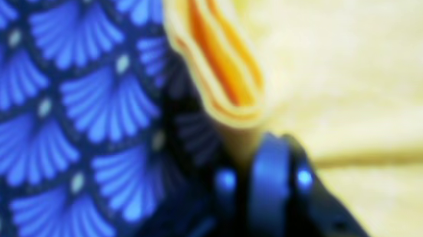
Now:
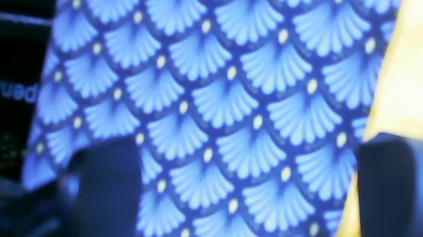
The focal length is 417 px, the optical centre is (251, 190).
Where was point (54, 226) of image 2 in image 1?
on the gripper
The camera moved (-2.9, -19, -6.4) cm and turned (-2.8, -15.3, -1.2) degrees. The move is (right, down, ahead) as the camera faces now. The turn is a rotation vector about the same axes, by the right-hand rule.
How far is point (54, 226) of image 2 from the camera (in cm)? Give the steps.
In image 1: it moves with the camera, so can't triangulate
Estimated depth: about 8.0 cm
